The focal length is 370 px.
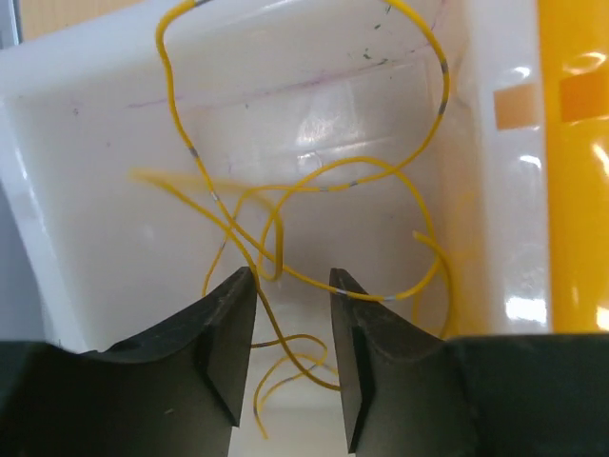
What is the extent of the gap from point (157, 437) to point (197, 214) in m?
0.12

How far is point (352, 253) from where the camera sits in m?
0.15

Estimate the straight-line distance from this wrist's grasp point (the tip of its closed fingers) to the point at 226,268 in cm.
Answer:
3.7

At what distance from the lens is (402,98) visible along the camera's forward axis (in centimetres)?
13.6

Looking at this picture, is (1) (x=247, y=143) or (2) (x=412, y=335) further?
(1) (x=247, y=143)

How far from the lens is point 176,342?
77 millimetres

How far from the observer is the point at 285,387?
179 mm

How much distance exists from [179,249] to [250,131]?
6.3 centimetres

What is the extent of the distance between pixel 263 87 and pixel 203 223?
0.06 metres

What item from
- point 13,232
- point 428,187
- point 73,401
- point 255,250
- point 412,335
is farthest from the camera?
point 13,232

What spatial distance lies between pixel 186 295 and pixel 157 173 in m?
0.06

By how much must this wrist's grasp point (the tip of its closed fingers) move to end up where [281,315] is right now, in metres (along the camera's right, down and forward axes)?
(-0.006, 0.021, 0.020)

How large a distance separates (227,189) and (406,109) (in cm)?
7.9

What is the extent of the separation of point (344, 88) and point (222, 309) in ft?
0.30

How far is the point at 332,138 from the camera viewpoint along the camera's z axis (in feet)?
0.48

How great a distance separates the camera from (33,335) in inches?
9.20

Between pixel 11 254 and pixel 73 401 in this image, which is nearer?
pixel 73 401

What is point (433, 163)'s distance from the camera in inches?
5.42

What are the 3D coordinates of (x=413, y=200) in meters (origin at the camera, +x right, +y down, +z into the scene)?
(0.041, -0.013, 0.143)

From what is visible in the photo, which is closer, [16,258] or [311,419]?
[311,419]

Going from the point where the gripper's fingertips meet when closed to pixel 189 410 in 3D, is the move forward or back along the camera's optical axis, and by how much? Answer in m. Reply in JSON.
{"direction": "back", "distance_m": 0.088}

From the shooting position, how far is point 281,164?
15.3cm

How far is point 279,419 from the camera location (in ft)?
0.61

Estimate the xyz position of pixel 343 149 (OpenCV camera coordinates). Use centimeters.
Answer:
(1.4, -3.3, 14.5)

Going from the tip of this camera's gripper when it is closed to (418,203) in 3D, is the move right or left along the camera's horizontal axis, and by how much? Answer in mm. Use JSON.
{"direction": "right", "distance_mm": 48}

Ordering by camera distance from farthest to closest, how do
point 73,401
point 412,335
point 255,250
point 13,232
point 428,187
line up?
point 13,232, point 255,250, point 428,187, point 412,335, point 73,401

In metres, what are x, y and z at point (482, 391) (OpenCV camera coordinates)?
(0.015, 0.014, 0.032)
